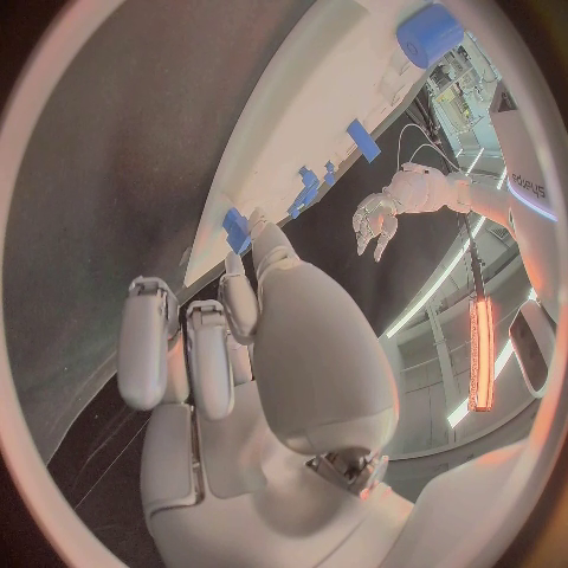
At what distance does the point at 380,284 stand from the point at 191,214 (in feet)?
4.346

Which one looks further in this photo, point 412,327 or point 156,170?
point 412,327

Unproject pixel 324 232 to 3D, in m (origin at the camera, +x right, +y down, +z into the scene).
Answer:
(0.321, -0.282, 1.051)

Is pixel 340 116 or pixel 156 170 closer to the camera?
pixel 156 170

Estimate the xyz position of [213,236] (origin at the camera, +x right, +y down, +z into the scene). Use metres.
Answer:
(-0.057, -0.033, 0.131)

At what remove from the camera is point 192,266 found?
0.144 m

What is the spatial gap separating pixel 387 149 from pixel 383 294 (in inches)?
33.72

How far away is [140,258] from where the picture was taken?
6.9cm

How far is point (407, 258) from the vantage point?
1.000m

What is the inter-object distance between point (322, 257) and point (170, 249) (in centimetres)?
109.7

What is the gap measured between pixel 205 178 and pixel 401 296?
148.7 cm

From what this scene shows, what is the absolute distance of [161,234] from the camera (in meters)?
0.073

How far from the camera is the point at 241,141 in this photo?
0.205ft

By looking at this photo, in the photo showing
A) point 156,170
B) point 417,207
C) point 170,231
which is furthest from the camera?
point 417,207

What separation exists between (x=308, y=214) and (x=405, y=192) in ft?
2.501

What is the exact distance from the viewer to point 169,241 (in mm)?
85

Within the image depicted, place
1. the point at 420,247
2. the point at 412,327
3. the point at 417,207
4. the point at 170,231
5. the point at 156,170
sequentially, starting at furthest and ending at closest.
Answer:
the point at 412,327
the point at 420,247
the point at 417,207
the point at 170,231
the point at 156,170

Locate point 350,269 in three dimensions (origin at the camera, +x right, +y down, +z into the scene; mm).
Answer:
(533, -85, 1100)

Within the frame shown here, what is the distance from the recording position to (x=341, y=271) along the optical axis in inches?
44.00

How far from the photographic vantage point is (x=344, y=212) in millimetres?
985

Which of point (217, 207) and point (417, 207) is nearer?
point (217, 207)

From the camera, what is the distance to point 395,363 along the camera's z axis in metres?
2.061
